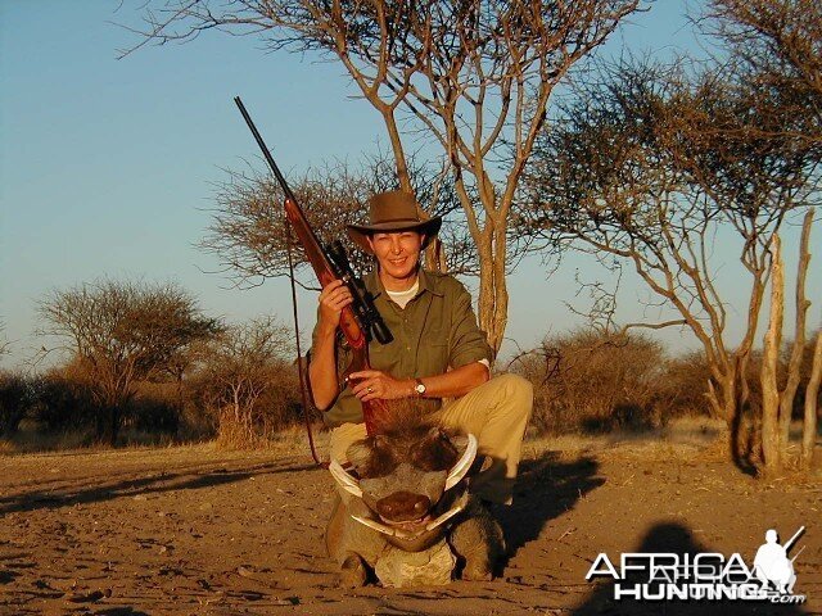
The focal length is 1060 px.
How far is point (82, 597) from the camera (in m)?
4.518
